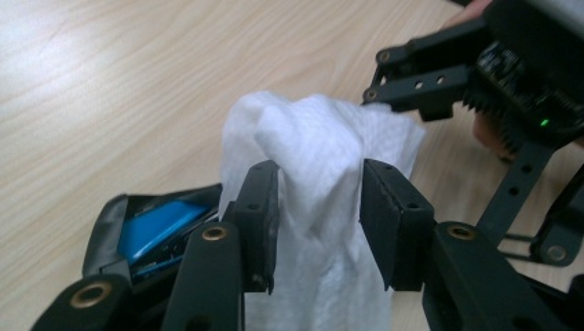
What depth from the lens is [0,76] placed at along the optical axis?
0.18m

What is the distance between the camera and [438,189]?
18.8 centimetres

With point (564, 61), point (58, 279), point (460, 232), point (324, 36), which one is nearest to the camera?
point (460, 232)

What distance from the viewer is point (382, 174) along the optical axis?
0.282 feet

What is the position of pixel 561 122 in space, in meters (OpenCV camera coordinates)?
(0.100, -0.016, 0.111)

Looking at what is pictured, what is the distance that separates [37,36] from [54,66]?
0.04 metres

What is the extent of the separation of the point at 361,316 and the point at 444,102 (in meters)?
0.11

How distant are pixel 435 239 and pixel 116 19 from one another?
10.57 inches

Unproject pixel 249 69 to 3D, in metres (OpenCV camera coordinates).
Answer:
(-0.031, -0.071, 0.222)

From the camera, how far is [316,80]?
227mm

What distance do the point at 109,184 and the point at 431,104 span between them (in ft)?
0.57

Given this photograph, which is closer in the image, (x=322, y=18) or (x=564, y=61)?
(x=564, y=61)

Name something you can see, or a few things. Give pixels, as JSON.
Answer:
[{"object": "white wipe", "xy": [324, 159]}]

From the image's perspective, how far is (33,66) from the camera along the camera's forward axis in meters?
0.19

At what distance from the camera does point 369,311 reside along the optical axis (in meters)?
0.12

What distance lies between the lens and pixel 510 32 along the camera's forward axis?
0.354 feet

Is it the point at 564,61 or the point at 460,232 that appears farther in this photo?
the point at 564,61

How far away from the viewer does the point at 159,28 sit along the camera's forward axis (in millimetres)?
232
